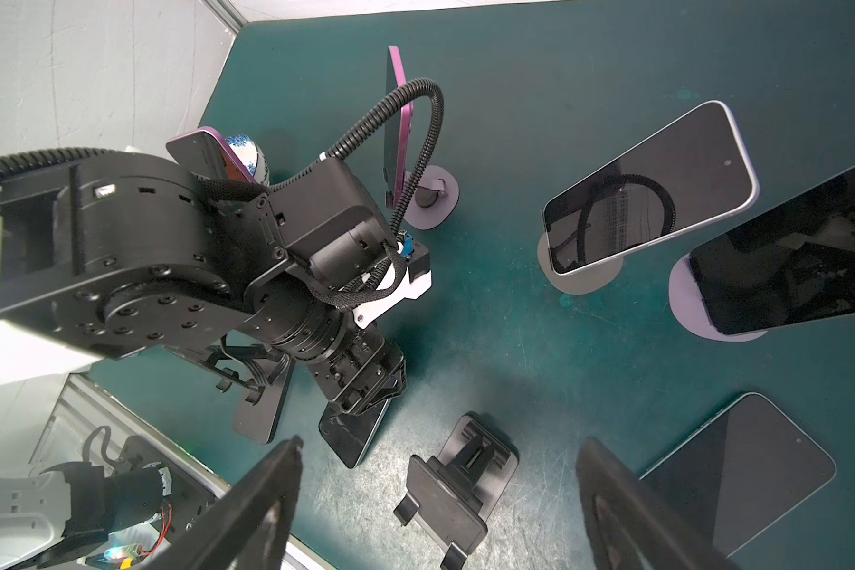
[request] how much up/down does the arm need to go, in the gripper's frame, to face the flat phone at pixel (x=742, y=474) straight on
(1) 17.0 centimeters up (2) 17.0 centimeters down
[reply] 2
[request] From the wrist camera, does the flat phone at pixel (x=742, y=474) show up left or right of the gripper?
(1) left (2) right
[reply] 2
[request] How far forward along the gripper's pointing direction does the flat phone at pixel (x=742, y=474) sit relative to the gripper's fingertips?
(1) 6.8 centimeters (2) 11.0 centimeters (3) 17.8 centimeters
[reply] 2
